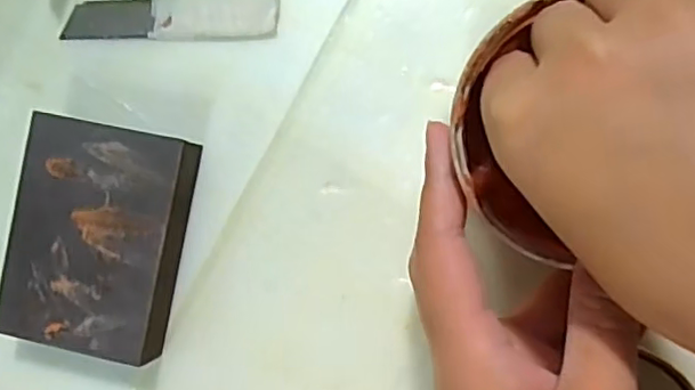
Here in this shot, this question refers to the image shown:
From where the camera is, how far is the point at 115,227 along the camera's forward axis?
28.5cm

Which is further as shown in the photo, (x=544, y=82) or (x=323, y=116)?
(x=323, y=116)

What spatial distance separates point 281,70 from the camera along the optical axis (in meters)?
0.302

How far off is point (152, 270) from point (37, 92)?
0.355 feet

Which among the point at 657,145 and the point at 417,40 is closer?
the point at 657,145

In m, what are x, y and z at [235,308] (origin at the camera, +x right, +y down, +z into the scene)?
(-0.050, 0.050, 0.303)

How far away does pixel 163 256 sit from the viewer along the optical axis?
0.285 metres

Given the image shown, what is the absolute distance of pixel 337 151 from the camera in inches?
11.80

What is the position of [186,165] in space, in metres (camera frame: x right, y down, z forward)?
(-0.068, -0.012, 0.291)

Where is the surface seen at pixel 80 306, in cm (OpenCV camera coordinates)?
(-11.2, 4.7, 28.5)

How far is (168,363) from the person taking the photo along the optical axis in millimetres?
308

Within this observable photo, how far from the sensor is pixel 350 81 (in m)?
0.299

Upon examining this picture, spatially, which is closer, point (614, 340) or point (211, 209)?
point (614, 340)

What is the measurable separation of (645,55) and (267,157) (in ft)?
0.592

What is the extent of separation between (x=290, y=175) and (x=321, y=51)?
55 mm

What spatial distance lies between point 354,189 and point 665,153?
16.1 cm

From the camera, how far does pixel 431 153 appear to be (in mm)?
226

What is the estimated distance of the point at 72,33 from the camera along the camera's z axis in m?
0.318

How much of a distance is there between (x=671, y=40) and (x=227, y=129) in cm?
19.7

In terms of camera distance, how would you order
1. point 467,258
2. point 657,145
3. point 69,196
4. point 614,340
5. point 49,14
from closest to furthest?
point 657,145, point 614,340, point 467,258, point 69,196, point 49,14

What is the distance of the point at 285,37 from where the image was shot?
303 millimetres

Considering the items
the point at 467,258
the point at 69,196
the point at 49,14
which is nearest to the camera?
the point at 467,258

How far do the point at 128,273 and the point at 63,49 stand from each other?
113 mm
